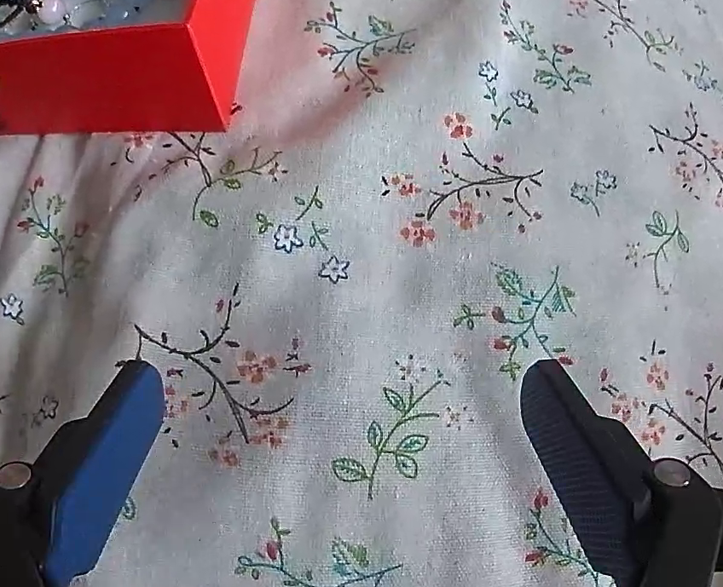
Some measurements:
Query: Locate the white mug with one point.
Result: no white mug in this image
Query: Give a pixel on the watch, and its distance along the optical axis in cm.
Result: no watch visible
